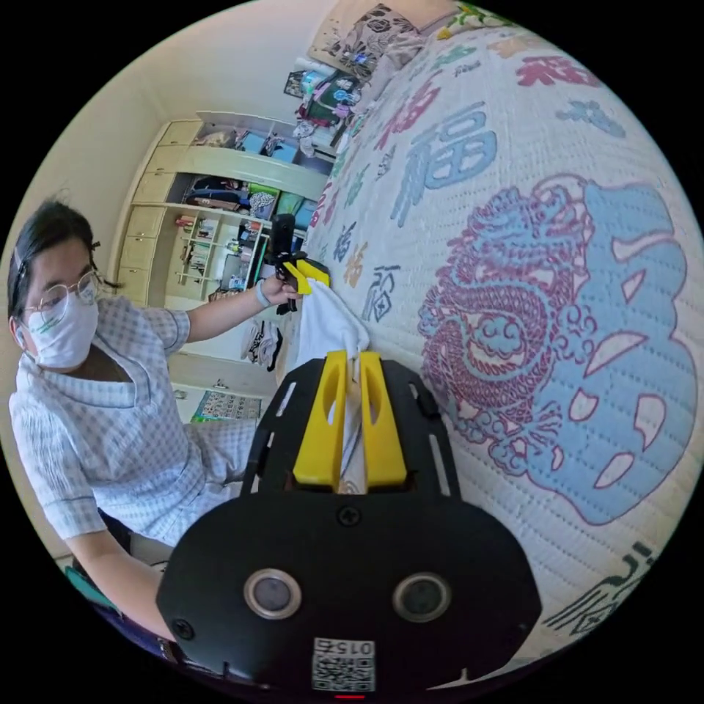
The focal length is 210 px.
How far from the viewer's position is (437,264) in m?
0.151

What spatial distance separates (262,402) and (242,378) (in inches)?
28.49

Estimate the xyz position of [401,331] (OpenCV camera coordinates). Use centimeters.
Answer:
(4.3, -2.5, 18.1)

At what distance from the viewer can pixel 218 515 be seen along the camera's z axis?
0.040 metres

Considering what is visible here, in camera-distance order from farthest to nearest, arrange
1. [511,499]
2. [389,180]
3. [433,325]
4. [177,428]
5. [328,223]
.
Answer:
[328,223], [177,428], [389,180], [433,325], [511,499]

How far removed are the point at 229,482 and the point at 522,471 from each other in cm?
70.4

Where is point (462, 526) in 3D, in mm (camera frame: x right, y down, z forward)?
(29, 45, 40)

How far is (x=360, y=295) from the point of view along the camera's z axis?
0.268 m

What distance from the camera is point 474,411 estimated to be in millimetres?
109

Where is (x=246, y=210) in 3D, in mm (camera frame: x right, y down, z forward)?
(-1434, -1982, 2125)

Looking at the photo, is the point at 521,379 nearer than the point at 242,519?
No

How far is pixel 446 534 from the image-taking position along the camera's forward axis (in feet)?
0.128

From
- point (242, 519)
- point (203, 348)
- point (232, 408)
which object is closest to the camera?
point (242, 519)

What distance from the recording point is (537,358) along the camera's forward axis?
0.263 feet

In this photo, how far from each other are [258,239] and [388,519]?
119.01 inches

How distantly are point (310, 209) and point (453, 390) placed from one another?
121.40 inches

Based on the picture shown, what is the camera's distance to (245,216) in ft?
6.702

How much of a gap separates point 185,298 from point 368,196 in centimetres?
369.1

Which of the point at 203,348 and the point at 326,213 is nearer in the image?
the point at 326,213

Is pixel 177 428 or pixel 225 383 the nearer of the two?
pixel 177 428

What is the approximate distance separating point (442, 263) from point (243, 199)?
10.189ft

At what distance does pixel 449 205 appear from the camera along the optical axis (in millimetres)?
140

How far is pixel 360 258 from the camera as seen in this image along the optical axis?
0.936ft
